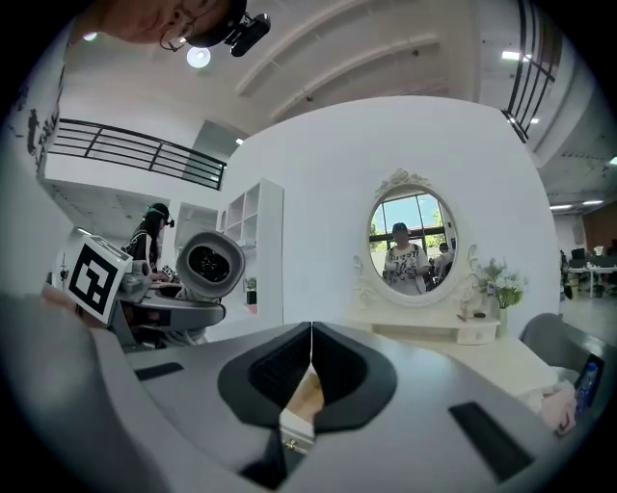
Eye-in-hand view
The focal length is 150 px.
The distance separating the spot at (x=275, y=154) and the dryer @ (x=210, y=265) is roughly 184 cm.
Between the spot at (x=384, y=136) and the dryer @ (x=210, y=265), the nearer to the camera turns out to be the dryer @ (x=210, y=265).
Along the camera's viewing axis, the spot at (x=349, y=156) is 91 cm out.
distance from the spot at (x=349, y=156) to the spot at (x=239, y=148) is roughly 273 cm
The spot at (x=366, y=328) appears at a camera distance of 61 cm.
